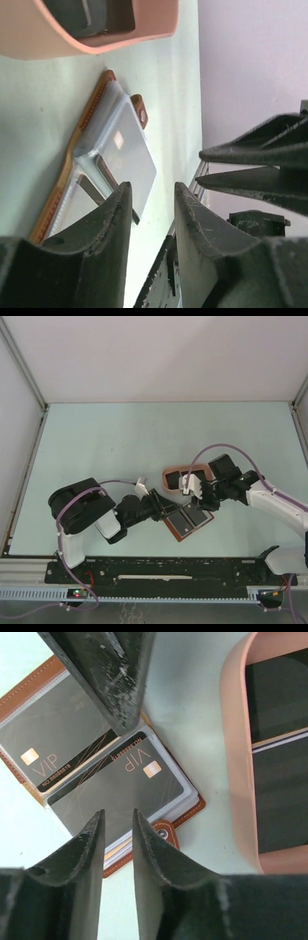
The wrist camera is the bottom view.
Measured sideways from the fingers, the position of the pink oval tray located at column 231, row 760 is 3.2 inches to the right.
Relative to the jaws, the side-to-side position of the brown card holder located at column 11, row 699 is 3.0 inches to the left.
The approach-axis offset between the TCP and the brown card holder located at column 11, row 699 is 3.5 inches.
